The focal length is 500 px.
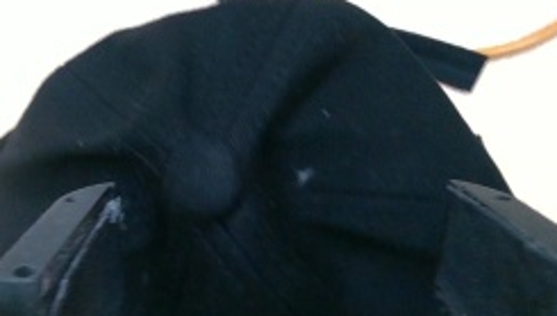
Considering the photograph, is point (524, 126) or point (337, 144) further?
point (524, 126)

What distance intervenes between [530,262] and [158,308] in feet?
0.243

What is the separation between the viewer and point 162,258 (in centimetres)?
10.7

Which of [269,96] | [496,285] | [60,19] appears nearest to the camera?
[496,285]

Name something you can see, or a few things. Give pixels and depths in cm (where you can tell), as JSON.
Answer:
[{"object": "round top button", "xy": [203, 173], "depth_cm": 10.3}, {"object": "black fabric baseball cap", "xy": [255, 176]}]

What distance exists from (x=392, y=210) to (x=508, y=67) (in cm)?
14.9

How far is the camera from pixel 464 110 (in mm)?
225

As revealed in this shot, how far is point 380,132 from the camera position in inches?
4.67

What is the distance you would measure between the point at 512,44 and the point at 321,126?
15.7 cm

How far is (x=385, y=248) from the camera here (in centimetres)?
11.3

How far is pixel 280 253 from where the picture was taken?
0.108 meters

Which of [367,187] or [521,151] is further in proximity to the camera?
[521,151]

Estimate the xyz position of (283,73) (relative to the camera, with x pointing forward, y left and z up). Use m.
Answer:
(0.112, -0.001, 0.019)

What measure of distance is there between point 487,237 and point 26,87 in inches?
8.68

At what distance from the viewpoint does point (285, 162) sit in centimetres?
11.3

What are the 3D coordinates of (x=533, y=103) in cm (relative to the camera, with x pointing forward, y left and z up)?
(22.5, -10.9, 2.3)

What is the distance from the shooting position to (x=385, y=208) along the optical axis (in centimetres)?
11.3

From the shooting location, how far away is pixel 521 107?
22.5cm
